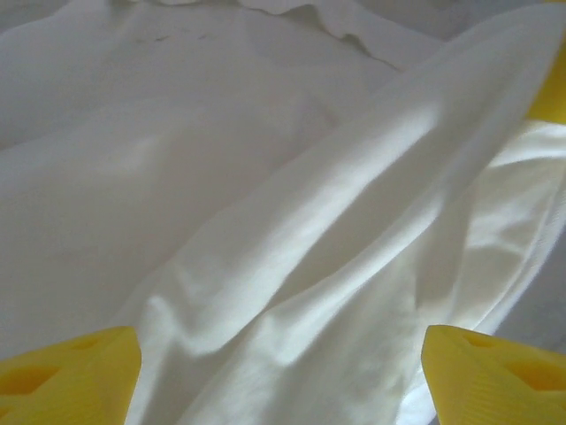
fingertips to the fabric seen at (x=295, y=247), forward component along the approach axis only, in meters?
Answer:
It's 0.036 meters.
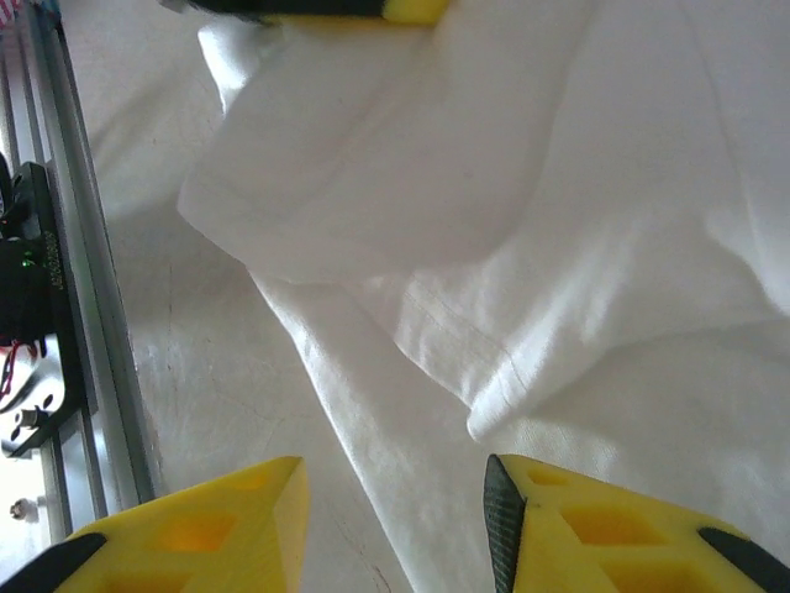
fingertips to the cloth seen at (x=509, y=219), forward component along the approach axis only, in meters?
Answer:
It's 0.083 meters.
